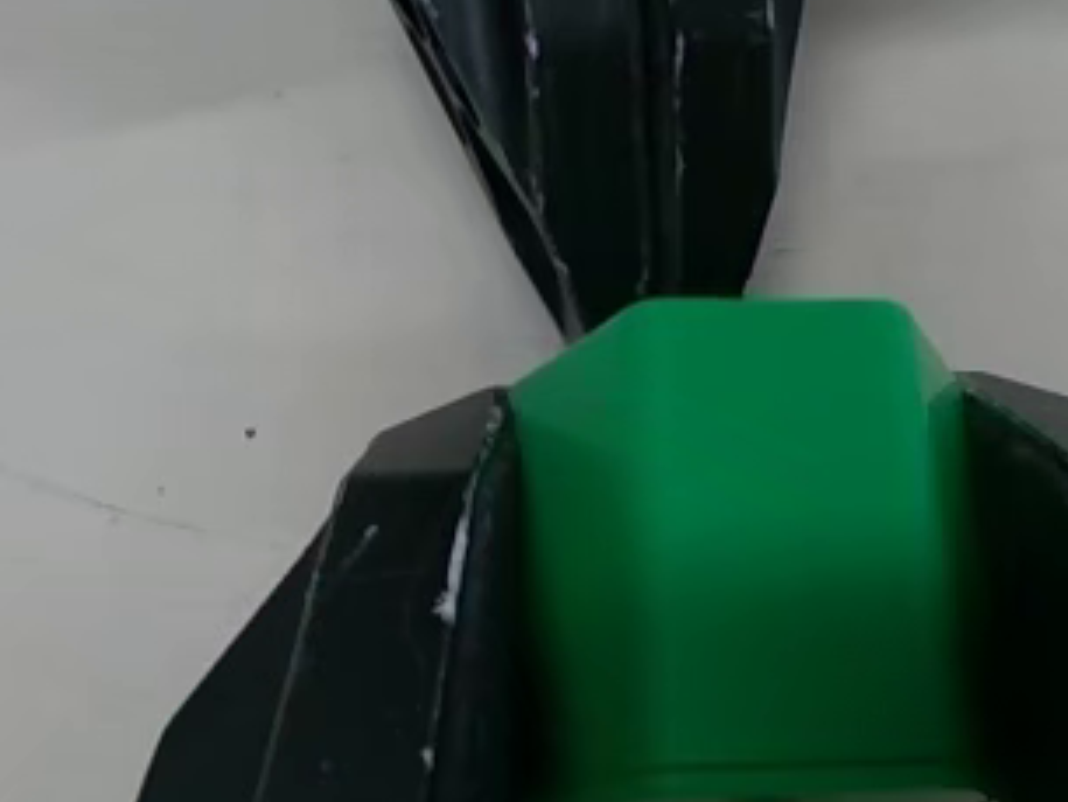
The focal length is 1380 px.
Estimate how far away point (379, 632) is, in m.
0.07
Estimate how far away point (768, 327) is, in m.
0.08
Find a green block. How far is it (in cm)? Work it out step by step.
Pixel: (740, 544)
Edges: (525, 573), (969, 550)
Apparent size = sqrt((969 - 525)^2 + (573 - 550)^2) = 445 px
Actual size: about 2.6 cm
Distance from the camera = focal length * actual size / apparent size = 1380 * 2.6 / 445 = 8.1 cm
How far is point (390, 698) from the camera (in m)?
0.06
